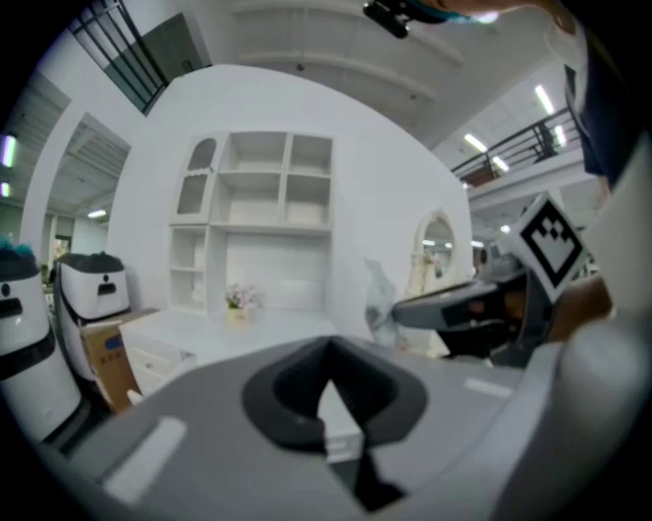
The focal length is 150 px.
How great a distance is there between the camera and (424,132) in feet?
10.97

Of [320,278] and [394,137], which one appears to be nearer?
[320,278]

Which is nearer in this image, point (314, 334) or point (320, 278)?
point (314, 334)

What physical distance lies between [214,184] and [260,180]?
274 mm

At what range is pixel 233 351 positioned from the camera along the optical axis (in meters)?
0.43

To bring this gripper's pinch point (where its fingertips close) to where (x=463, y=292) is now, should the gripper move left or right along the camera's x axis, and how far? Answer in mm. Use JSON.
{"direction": "right", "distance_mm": 110}

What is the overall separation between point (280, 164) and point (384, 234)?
3.140ft

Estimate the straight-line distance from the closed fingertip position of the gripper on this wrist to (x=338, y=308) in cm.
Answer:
101.7

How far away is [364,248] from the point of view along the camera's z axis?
3.658 feet

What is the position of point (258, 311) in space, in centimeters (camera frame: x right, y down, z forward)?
(-42.1, 31.6, 87.4)

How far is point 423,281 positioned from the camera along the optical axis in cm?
114.9

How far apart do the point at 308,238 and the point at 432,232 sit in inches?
44.94

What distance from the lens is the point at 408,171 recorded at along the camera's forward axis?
120.2cm

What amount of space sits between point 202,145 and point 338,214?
41.73 inches

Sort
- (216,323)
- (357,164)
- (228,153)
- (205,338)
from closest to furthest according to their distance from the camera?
(205,338) < (216,323) < (228,153) < (357,164)

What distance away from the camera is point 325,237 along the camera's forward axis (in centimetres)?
98.7

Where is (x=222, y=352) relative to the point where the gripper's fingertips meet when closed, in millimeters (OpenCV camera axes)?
(-357, 256, 302)

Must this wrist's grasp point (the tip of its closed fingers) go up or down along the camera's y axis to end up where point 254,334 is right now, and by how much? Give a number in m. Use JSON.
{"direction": "down", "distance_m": 0.261}

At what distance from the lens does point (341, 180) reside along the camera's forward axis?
1.08 metres

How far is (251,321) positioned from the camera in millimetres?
718

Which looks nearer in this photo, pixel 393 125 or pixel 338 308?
pixel 338 308

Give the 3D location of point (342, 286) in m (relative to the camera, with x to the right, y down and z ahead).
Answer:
(0.115, 0.185, 1.085)

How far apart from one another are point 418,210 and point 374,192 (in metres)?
0.45

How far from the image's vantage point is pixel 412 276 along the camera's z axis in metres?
1.18

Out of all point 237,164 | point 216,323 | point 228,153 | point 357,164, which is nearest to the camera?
point 216,323

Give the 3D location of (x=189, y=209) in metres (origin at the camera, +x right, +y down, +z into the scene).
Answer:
(-0.783, -0.297, 0.684)

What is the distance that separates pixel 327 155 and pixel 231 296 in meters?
1.11
